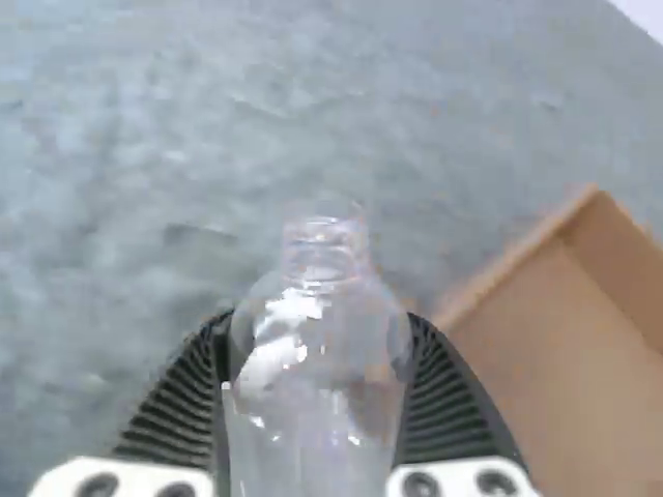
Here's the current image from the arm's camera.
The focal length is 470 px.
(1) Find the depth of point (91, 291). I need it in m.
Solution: 0.231 m.
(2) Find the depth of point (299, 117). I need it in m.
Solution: 0.286 m.
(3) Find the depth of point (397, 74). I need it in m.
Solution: 0.313 m.
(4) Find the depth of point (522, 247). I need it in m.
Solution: 0.223 m.
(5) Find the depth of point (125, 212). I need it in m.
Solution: 0.245 m.
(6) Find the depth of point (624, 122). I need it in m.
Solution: 0.339 m.
